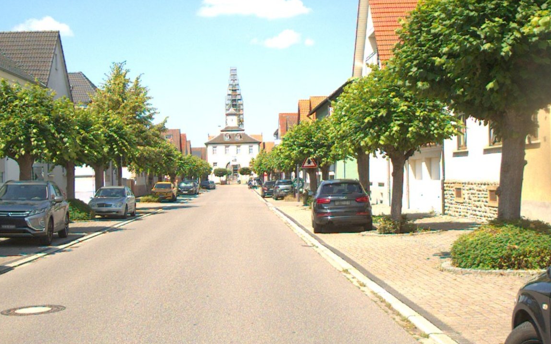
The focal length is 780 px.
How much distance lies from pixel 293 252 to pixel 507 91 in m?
6.65

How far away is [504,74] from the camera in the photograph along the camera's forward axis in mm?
12084

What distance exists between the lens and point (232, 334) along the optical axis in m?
7.85

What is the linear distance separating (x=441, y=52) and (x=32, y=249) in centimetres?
1155

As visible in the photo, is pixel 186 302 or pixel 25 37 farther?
pixel 25 37

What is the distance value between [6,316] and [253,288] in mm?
3585

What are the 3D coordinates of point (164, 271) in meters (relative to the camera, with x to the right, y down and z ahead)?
(-1.89, 1.62, 13.09)

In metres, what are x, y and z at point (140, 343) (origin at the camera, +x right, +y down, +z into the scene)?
(-1.27, 1.54, 7.23)

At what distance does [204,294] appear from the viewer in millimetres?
10496

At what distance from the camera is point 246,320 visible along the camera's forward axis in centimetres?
863

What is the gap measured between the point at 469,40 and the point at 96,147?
23.5 meters

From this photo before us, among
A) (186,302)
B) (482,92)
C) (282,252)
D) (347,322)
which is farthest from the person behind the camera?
(282,252)

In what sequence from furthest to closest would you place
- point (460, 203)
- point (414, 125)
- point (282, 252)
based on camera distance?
point (460, 203) > point (414, 125) > point (282, 252)

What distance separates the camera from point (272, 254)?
54.8 ft

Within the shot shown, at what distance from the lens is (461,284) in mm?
11609

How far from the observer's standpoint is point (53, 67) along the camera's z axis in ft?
139

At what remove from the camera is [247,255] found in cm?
1643

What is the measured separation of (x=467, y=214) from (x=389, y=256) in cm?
1186

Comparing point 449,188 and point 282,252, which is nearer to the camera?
point 282,252

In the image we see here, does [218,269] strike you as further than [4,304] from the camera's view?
Yes

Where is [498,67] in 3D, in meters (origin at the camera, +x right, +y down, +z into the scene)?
(3.52, -1.58, 12.52)

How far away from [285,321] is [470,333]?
6.58 ft

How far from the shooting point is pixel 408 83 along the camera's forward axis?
1363 cm
